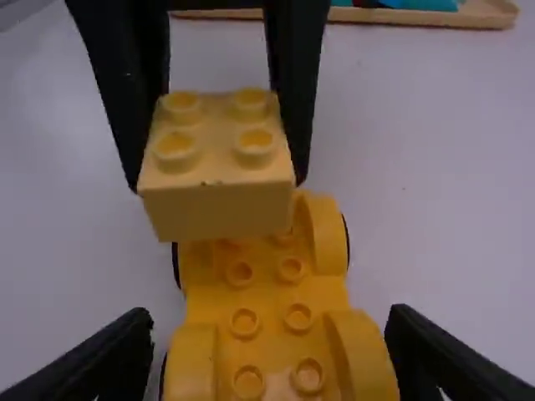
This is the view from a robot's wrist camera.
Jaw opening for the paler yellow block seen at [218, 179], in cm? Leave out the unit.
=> 3.2
